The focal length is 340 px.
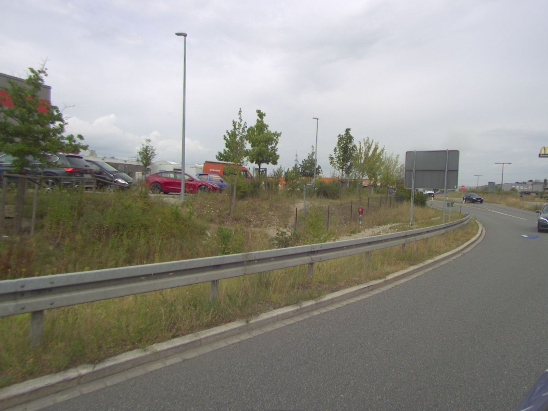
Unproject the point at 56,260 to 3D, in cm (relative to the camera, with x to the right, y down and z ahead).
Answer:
(-594, 143, 947)

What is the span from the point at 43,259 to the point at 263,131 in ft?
46.7

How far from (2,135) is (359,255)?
9766 millimetres

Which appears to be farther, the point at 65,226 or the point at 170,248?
the point at 170,248

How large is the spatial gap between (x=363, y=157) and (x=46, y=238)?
69.3 feet

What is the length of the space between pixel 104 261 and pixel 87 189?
3367 mm

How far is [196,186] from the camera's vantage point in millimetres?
20403

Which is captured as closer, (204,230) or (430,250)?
(430,250)

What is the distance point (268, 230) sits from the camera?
1523 centimetres

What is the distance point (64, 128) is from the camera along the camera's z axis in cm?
1053

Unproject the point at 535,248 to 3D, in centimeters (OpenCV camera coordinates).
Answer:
(855, 134, 1090)

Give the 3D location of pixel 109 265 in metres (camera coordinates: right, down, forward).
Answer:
(-4.80, 1.68, 10.08)

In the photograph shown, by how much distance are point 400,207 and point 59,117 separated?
71.3 ft

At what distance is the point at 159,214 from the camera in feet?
45.6

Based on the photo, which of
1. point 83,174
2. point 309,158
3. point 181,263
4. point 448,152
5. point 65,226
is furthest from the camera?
point 309,158

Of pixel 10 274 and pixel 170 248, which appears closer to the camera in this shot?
pixel 10 274

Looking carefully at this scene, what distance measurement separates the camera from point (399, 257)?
27.3ft

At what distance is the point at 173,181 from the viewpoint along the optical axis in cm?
2046

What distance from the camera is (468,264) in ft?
27.1

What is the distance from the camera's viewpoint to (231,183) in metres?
16.3

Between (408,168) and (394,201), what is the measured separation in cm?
643

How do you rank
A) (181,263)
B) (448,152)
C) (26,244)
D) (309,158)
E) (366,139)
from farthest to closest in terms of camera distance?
(309,158)
(366,139)
(448,152)
(181,263)
(26,244)

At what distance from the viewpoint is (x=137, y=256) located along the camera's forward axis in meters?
11.7
